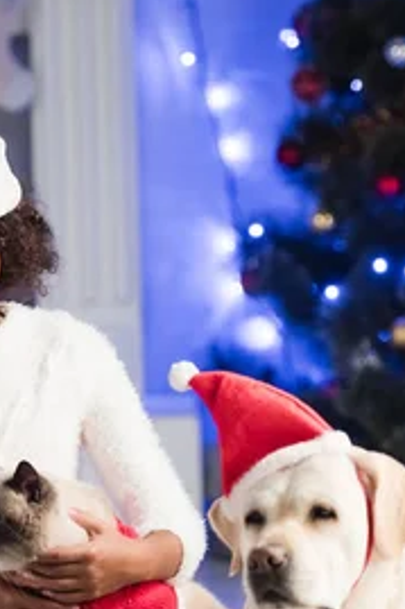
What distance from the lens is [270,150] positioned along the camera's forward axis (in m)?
5.88

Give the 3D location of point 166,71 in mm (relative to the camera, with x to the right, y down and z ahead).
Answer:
(-107, -689, 5883)

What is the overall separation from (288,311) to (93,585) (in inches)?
101

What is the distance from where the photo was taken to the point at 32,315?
3026 millimetres

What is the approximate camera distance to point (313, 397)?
5.15 metres

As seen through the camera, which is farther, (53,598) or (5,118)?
(5,118)

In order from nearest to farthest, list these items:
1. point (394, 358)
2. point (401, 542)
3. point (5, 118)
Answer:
point (401, 542)
point (394, 358)
point (5, 118)

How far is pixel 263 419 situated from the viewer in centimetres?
263

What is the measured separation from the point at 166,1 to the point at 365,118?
3.33 ft

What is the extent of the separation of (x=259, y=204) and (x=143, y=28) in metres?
0.62

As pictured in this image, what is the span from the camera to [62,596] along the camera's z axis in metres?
2.71

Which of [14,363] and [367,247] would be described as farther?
[367,247]

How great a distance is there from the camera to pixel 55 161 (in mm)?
5566

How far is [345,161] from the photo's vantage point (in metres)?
5.12

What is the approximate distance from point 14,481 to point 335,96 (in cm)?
281

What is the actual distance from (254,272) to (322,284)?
189mm

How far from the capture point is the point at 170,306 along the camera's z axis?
5896mm

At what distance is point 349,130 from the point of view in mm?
5136

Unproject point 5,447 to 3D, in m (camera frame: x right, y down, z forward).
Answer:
(-0.28, 0.21, 2.86)

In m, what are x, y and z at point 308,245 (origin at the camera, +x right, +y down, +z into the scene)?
(0.28, -0.16, 5.35)

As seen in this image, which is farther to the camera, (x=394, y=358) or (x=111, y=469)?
(x=394, y=358)

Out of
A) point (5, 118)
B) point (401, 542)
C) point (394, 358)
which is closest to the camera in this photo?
point (401, 542)

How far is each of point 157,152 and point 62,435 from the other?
3036 mm
